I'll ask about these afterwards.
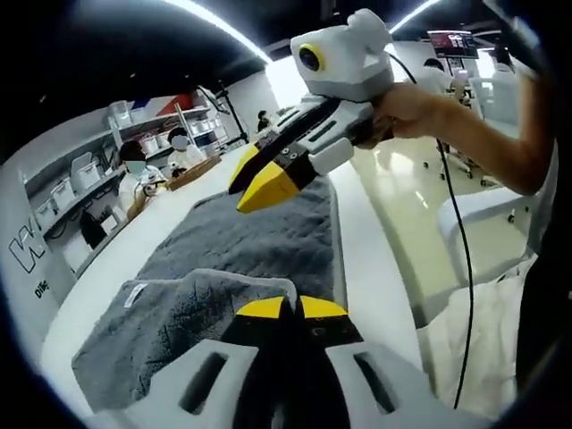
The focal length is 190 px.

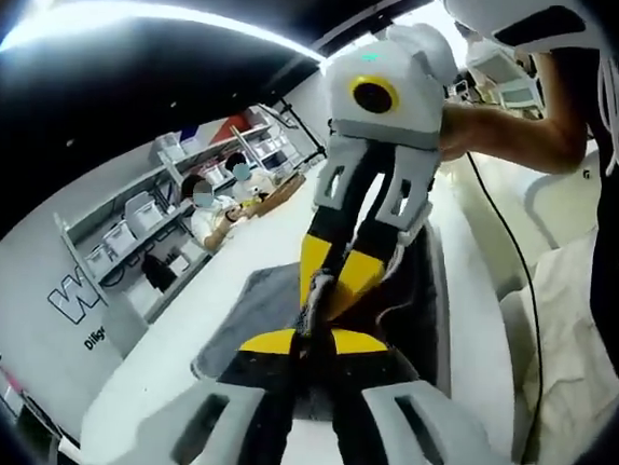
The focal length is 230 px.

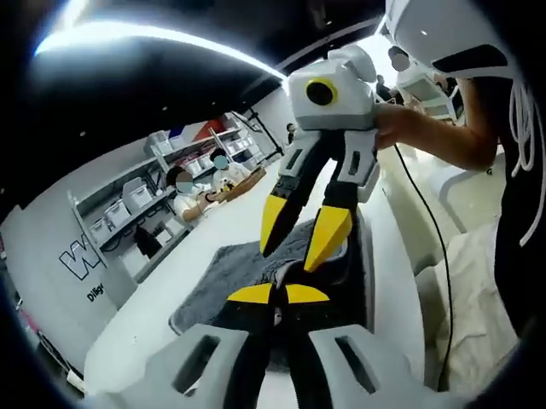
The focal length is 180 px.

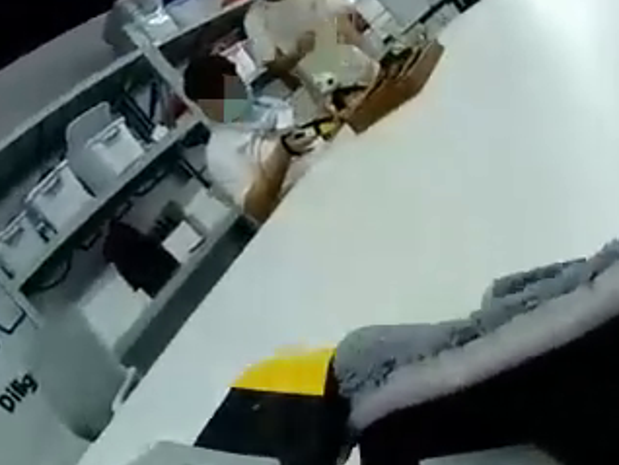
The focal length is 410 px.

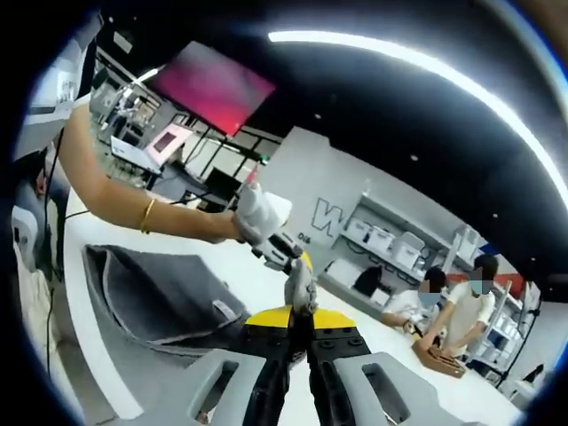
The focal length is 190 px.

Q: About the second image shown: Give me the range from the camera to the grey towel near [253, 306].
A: Close to 36.6 centimeters.
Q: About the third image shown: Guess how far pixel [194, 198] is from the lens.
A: That's 177.6 centimeters.
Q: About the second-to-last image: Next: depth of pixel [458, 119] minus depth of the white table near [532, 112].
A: Around 18.4 centimeters deeper.
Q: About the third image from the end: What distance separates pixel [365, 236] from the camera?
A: Estimated at 21.6 centimeters.
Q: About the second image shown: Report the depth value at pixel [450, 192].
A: It's roughly 30.2 centimeters from the lens.
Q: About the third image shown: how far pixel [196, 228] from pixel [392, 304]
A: Somewhere around 126.7 centimeters.
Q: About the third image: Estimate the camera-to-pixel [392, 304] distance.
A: 12.2 centimeters.
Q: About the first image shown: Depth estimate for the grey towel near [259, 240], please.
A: 21.3 centimeters from the camera.
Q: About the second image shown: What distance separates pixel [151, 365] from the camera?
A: 42.7 centimeters, roughly.
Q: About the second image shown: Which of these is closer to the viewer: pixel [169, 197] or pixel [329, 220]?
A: Closer: pixel [329, 220]
